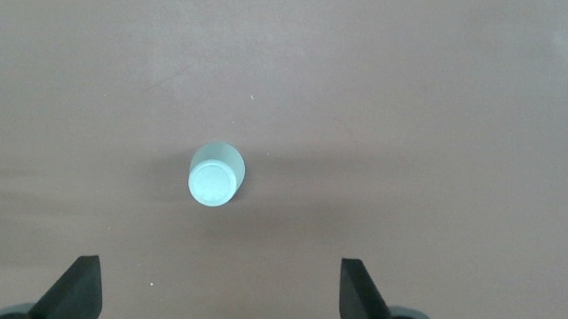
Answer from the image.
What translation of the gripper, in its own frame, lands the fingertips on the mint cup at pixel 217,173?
left 2.6 centimetres, down 3.6 centimetres, forward 30.4 centimetres
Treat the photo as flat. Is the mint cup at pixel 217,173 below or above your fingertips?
above
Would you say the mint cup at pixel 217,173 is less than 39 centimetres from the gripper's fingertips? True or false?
true
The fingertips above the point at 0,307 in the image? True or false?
true
